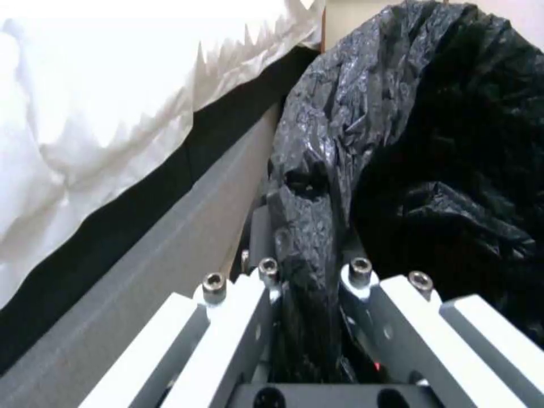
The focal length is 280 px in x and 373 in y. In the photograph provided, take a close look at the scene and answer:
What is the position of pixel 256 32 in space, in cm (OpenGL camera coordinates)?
(-3.4, 29.8, -64.1)

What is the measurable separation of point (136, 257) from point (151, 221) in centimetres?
5.4

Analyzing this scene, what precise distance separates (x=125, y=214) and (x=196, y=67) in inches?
8.18

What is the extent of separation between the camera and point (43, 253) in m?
0.31

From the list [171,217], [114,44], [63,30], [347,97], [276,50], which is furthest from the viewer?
[276,50]

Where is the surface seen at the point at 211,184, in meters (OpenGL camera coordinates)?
(-0.129, 0.031, -0.599)

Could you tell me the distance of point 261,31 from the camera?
66.6 centimetres

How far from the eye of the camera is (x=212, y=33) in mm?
487

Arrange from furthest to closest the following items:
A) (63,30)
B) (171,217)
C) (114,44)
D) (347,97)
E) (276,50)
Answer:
1. (276,50)
2. (171,217)
3. (114,44)
4. (63,30)
5. (347,97)

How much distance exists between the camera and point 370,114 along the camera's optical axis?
127 millimetres

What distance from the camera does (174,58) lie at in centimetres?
40.4

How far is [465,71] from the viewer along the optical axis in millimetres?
156

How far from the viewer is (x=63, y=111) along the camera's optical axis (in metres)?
0.29

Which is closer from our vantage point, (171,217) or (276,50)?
(171,217)

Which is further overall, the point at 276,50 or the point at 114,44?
the point at 276,50

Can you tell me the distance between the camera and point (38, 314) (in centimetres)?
33.3

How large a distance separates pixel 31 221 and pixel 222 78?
370 mm

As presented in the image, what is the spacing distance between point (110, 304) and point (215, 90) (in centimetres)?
33.9

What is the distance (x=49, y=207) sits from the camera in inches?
11.91

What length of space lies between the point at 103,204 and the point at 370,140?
0.36m

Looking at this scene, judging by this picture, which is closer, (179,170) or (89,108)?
(89,108)

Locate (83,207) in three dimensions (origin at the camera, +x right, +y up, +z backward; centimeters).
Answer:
(-23.3, -0.4, -34.3)

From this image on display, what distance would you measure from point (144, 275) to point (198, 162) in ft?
0.67
